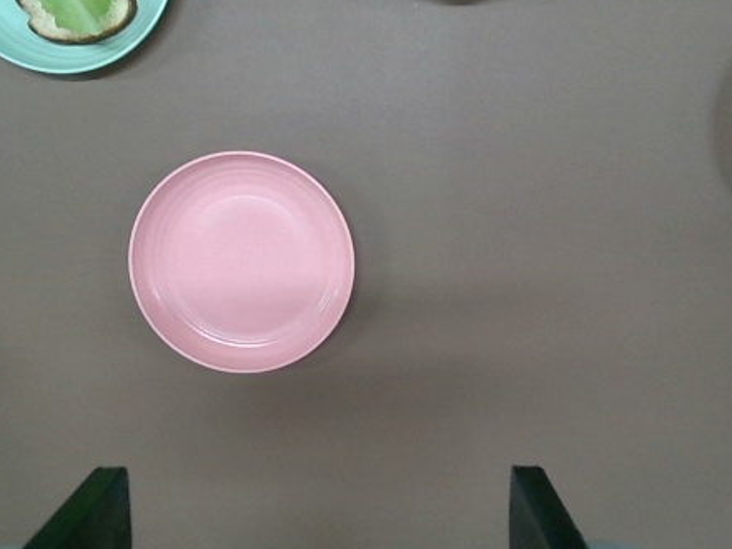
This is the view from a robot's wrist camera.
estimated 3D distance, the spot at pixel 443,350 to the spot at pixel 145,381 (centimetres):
28.1
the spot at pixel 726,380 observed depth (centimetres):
61.6
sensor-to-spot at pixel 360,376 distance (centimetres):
61.2
